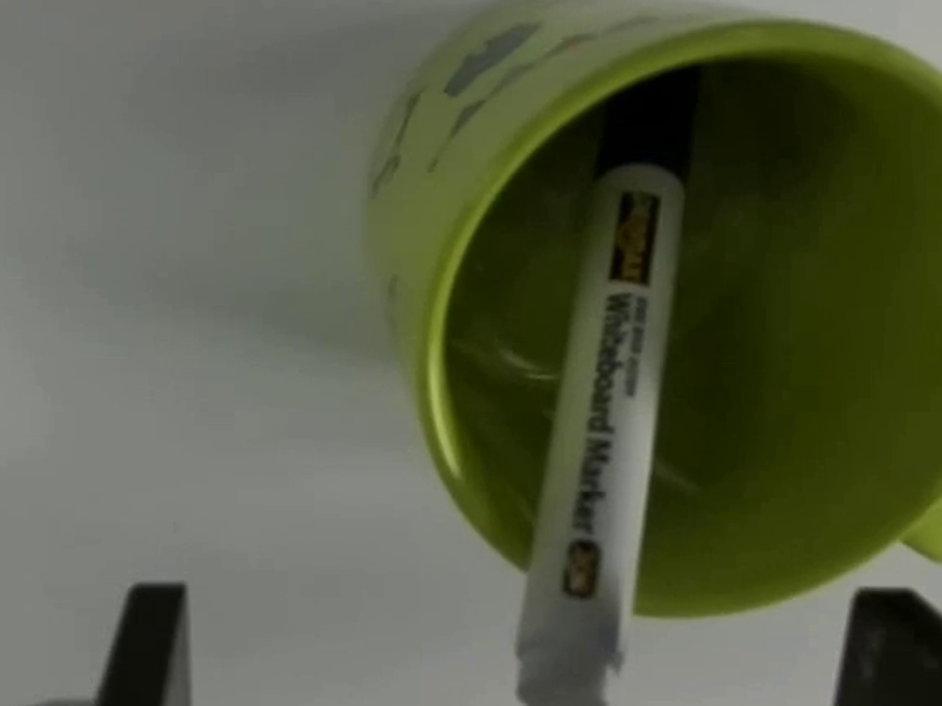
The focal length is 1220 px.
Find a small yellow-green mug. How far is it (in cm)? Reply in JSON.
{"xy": [853, 314], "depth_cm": 20.3}
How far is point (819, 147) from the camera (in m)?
0.212
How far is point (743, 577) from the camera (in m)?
0.189
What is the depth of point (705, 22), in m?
0.151
